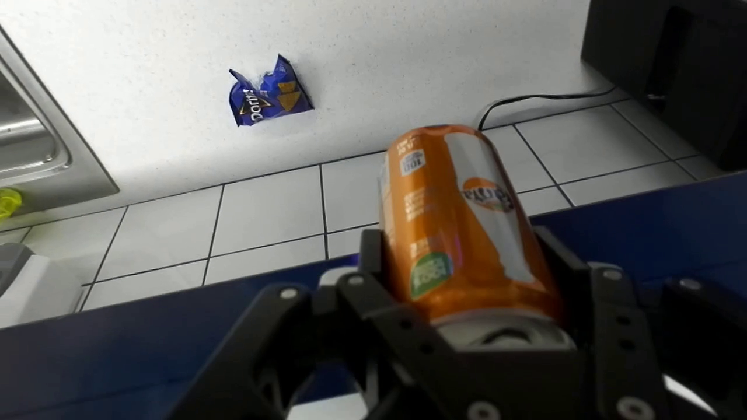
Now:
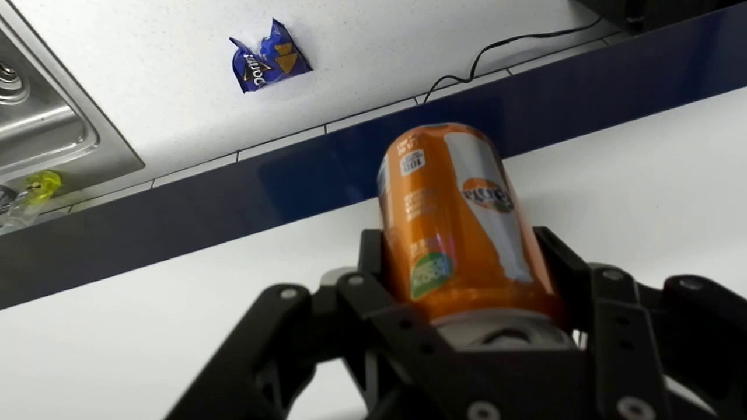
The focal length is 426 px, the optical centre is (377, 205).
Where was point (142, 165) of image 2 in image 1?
[116, 191]
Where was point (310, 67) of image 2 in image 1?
[312, 106]
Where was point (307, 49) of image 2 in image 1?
[311, 87]
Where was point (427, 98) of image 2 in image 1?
hidden
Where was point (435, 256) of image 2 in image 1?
moved
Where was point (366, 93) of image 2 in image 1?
[368, 136]
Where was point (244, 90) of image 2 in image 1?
[238, 123]
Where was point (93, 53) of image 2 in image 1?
[75, 70]
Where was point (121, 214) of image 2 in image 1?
[89, 341]
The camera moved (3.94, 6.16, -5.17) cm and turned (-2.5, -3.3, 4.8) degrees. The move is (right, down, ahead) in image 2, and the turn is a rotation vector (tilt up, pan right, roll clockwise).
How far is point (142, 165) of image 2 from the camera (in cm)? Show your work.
In image 1: (116, 191)
Lens distortion: small
Corrected for the turn = (116, 191) rotated by (2.5, 3.3, -4.8) degrees = (147, 193)
Disparity in y = 193 - 165 = 28 px
Pixels from centre = 193 - 205 = -12 px
Depth = (focal length × move down - pixels from centre × move ahead) / disparity = (426 × 6.16 - (-12) × (-5.17)) / 28 = (2624.16 - 62.04) / 28 = 2562.12 / 28 = 91.5 cm
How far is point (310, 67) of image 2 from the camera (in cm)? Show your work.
In image 1: (312, 106)
Lens distortion: small
Corrected for the turn = (312, 106) rotated by (2.5, 3.3, -4.8) degrees = (327, 92)
Disparity in y = 92 - 67 = 25 px
Pixels from centre = 92 - 205 = -113 px
Depth = (focal length × move down - pixels from centre × move ahead) / disparity = (426 × 6.16 - (-113) × (-5.17)) / 25 = (2624.16 - 584.21) / 25 = 2039.95 / 25 = 81.6 cm
